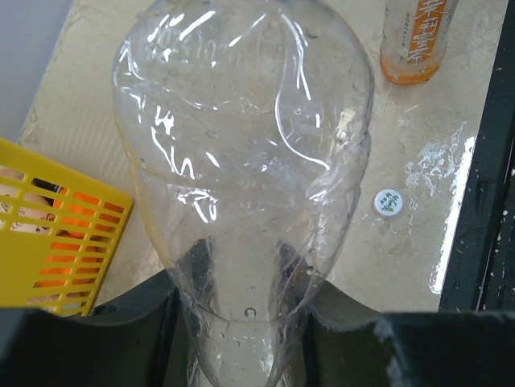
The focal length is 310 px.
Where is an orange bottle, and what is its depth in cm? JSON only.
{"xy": [415, 30], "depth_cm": 26.7}
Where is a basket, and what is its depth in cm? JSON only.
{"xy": [63, 219], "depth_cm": 34.1}
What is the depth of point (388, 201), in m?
0.33
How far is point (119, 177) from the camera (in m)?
0.47
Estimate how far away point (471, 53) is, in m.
0.34
